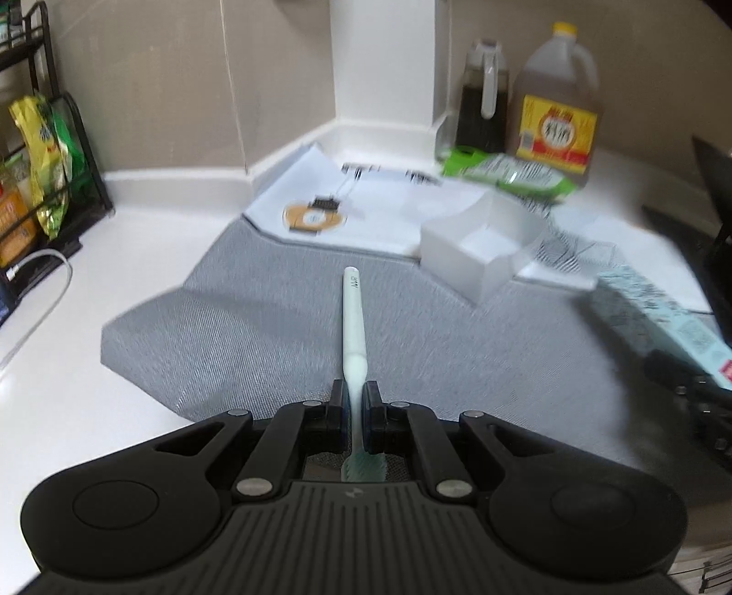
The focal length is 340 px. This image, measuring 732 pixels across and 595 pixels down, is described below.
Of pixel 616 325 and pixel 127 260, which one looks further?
pixel 127 260

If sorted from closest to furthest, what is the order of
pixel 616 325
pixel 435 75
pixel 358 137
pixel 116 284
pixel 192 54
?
pixel 616 325
pixel 192 54
pixel 116 284
pixel 435 75
pixel 358 137

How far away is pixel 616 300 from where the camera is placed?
189 millimetres

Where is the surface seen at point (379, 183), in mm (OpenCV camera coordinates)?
(26, -149, 392)

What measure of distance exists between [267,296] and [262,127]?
20.1 centimetres

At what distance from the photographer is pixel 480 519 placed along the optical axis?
0.161ft

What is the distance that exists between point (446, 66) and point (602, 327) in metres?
0.46

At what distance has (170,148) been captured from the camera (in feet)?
1.08

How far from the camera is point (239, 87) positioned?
0.27m

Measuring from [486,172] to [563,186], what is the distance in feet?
0.32

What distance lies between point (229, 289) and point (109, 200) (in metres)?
0.36

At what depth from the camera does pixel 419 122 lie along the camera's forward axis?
0.43 meters

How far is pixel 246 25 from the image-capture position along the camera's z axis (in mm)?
235

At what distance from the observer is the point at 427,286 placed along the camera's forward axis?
10.17 inches

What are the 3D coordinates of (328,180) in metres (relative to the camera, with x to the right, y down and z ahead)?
(-0.035, -0.149, 0.384)

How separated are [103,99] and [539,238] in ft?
1.79

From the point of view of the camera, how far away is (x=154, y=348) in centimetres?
18.5

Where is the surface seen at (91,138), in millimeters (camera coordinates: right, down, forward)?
(-407, -256, 352)

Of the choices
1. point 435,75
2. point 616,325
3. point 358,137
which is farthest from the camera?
point 358,137

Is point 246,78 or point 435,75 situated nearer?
point 246,78

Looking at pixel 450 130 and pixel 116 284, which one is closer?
pixel 116 284

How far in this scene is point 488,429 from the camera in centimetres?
8.5

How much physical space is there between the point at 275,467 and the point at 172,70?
38.4 centimetres
